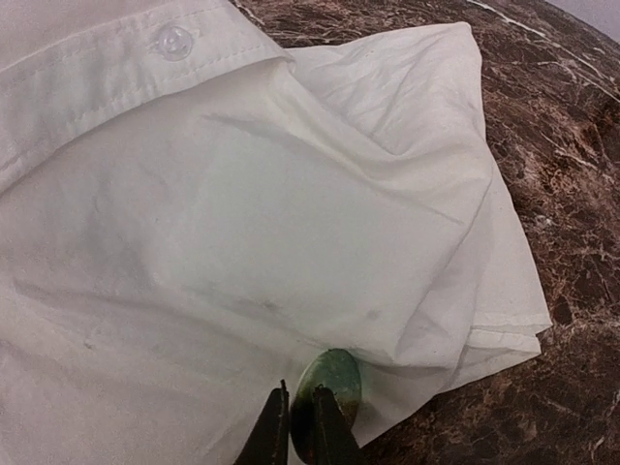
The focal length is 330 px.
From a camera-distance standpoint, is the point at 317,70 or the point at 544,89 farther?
the point at 544,89

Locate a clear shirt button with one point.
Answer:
(174,41)

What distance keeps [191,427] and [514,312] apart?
0.15 metres

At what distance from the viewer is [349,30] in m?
0.23

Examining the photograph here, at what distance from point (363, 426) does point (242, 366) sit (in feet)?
0.18

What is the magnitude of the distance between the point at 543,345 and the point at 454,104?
13.1cm

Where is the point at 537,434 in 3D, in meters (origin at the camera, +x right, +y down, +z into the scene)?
(0.120, 0.102, 0.117)

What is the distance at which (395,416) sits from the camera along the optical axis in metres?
0.12

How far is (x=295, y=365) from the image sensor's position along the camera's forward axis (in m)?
0.13

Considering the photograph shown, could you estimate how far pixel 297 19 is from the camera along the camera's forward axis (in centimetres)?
23.3

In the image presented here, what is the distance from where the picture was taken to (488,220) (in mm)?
151

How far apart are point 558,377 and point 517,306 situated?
2.15 inches

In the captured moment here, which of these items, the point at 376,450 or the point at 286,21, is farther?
the point at 286,21

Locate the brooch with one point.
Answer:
(333,380)

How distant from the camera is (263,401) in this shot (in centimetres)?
12.2

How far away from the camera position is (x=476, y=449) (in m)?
0.12

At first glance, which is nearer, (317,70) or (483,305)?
(483,305)

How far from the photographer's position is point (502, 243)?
14.7 centimetres

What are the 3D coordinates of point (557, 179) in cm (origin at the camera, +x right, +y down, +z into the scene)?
(17.4, -3.7, 17.7)
